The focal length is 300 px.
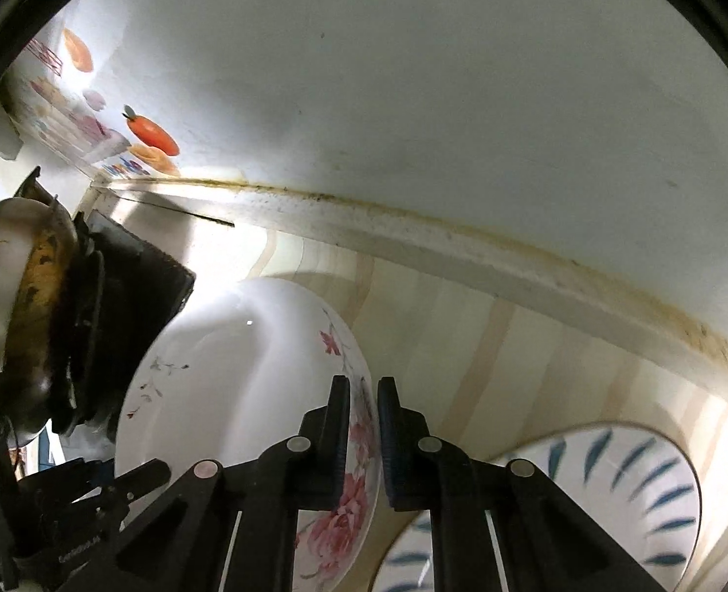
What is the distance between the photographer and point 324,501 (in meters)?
0.060

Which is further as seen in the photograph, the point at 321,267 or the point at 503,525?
the point at 321,267

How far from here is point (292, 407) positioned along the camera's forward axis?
0.153 metres

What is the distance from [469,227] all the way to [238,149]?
0.129 meters

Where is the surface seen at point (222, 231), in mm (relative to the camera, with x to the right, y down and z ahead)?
(-125, -58, 247)

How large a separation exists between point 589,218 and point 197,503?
0.444ft

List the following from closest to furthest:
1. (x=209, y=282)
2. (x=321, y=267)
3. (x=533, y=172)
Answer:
(x=533, y=172) < (x=321, y=267) < (x=209, y=282)

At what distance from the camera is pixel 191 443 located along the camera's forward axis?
6.72 inches

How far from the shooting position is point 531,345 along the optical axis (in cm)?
12.9

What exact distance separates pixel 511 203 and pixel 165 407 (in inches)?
9.99

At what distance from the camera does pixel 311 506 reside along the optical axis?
0.059 meters

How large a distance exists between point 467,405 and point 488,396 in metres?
0.011

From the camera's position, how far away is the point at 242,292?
0.192m

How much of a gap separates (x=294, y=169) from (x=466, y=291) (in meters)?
0.109

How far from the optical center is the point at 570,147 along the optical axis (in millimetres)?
59

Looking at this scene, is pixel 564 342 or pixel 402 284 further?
pixel 402 284

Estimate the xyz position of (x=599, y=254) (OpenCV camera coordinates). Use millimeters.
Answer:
(88, -16, 88)

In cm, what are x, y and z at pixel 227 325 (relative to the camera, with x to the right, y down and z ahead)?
(-9.3, 1.9, 19.2)

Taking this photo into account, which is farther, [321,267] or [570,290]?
[321,267]

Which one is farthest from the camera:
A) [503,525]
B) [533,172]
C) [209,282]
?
[209,282]

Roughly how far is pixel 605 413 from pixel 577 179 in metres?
0.110

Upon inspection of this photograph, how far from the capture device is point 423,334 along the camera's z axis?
0.152 m

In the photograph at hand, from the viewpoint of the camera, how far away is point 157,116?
133 millimetres
